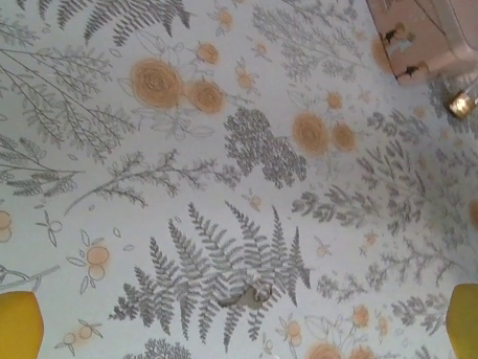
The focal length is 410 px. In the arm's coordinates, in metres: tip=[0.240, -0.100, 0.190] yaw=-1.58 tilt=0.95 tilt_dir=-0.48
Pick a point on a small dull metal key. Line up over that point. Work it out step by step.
Small dull metal key: pixel (249, 297)
Going straight down, the gripper lands at: (80, 313)
Gap right in the picture ≈ 0.116 m
Gap up in the picture ≈ 0.010 m
Picture right, in the arm's axes = (cos(yaw), sin(yaw)) = (cos(-1.58), sin(-1.58)) = (-0.009, -1.000)
Picture up, in the arm's axes = (-sin(yaw), cos(yaw)) = (1.000, -0.009)
Move = gap right × picture right + gap up × picture up = 0.116 × (-0.009, -1.000) + 0.010 × (1.000, -0.009) = (0.009, -0.116) m
Goal = tip + move = (0.240, -0.100) + (0.009, -0.116) = (0.249, -0.216) m
Length of the move = √(0.009² + (-0.116)²) = 0.116 m
Already lined up (within 0.02 m)? 0.116 ≥ 0.02, so no
